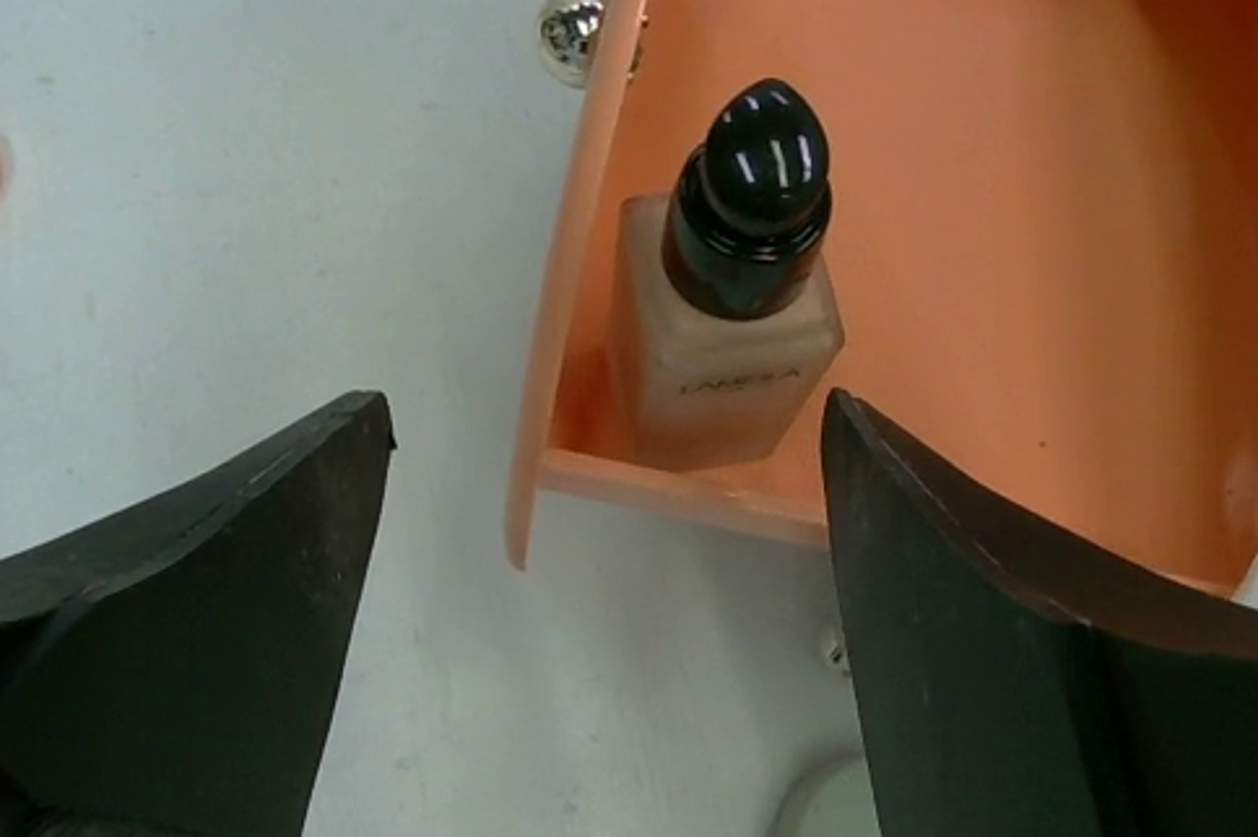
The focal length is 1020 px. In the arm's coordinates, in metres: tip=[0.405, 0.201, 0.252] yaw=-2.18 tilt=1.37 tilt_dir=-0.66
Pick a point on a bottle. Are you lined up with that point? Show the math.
Bottle: at (729, 334)
Where the gripper would land if lowered straight down: (556, 500)
Error right in the image: about 0.019 m
Error up in the image: about 0.016 m
Image right, in the arm's axes = (cos(yaw), sin(yaw)) = (cos(-2.18), sin(-2.18)) = (-0.572, -0.820)
Image up, in the arm's axes = (-sin(yaw), cos(yaw)) = (0.820, -0.572)
Move = error right * image right + error up * image up = 0.019 * (-0.572, -0.820) + 0.016 * (0.820, -0.572) = (0.002, -0.025) m
Target = tip + move = (0.405, 0.201) + (0.002, -0.025) = (0.407, 0.176) m
Length of the move = sqrt(0.002^2 + (-0.025)^2) = 0.025 m
Lined up (within 0.02 m)? 0.025 >= 0.02, so no
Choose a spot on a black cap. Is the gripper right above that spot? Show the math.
Black cap: at (744, 230)
Where the gripper would land if lowered straight down: (556, 500)
Error right in the image: about 0.014 m
Error up in the image: about 0.021 m
Image right, in the arm's axes = (cos(yaw), sin(yaw)) = (cos(-2.18), sin(-2.18)) = (-0.572, -0.820)
Image up, in the arm's axes = (-sin(yaw), cos(yaw)) = (0.820, -0.572)
Move = error right * image right + error up * image up = 0.014 * (-0.572, -0.820) + 0.021 * (0.820, -0.572) = (0.009, -0.023) m
Target = tip + move = (0.405, 0.201) + (0.009, -0.023) = (0.414, 0.178) m
Length of the move = sqrt(0.009^2 + (-0.023)^2) = 0.025 m
Lined up (within 0.02 m)? 0.025 >= 0.02, so no
